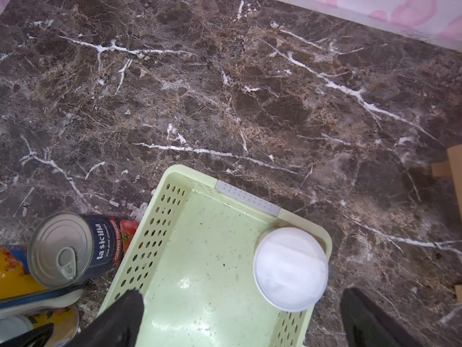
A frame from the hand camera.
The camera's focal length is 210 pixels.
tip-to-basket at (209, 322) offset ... 43 mm left; 205 mm down; 117 mm forward
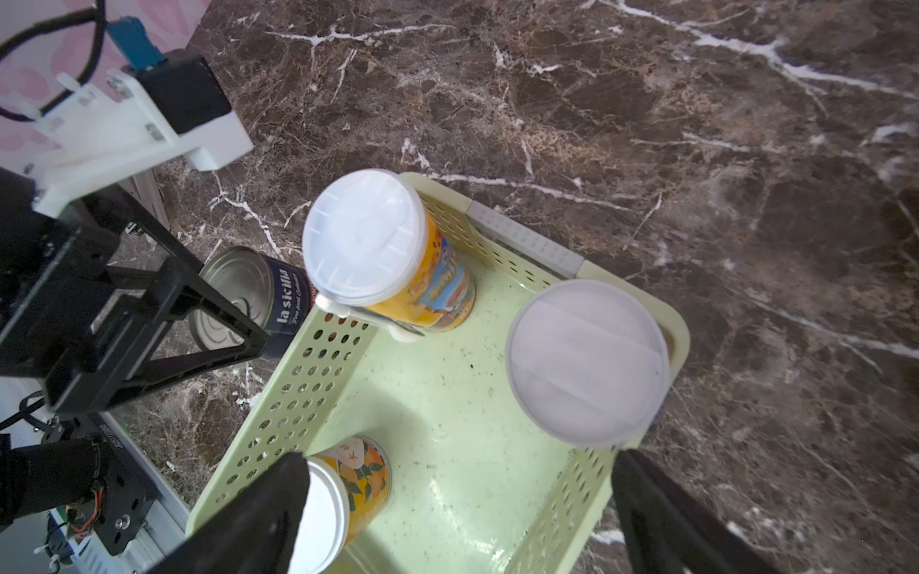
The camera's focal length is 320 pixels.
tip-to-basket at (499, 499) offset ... 32 mm right; 157 mm down; 91 mm forward
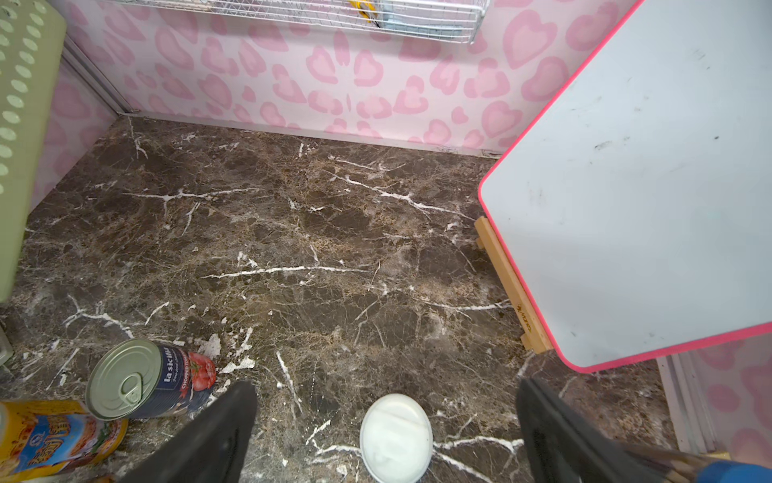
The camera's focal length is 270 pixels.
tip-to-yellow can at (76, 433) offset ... 342 mm left; 223 mm down; 115 mm forward
